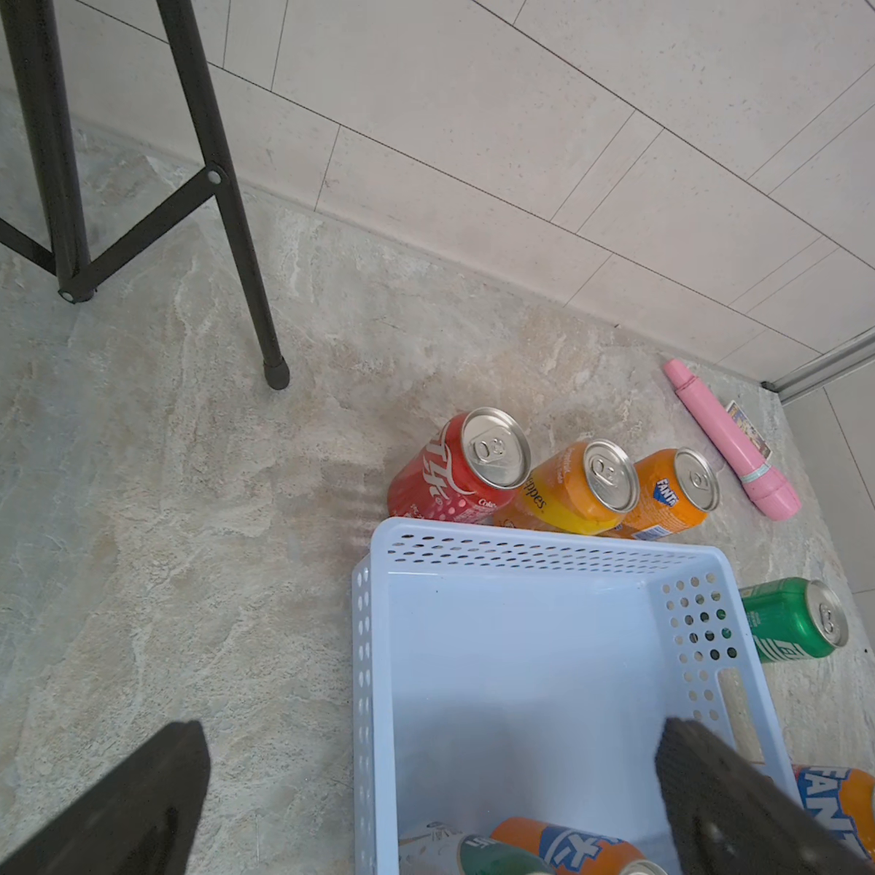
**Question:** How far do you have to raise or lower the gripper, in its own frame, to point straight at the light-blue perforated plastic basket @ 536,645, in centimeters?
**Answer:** Down: 21.7 cm

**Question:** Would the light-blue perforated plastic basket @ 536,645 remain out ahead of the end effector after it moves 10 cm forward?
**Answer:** Yes

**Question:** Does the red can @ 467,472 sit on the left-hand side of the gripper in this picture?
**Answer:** No

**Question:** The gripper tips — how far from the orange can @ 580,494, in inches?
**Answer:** 10.4 in

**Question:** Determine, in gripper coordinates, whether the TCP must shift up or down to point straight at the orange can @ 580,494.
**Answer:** Down

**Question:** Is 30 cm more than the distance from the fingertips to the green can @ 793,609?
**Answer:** No

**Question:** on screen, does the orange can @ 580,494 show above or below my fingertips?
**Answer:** Above

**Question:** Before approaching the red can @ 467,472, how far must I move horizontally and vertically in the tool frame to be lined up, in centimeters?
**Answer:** Right: 1.9 cm and down: 5.3 cm

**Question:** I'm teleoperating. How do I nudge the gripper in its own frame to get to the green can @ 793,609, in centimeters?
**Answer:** Right: 29.8 cm, down: 19.8 cm and forward: 24.6 cm

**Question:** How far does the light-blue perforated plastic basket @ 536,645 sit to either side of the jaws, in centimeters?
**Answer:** Right: 8.2 cm

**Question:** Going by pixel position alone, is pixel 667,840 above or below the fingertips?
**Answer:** Below

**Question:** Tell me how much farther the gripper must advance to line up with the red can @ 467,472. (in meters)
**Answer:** 0.200 m

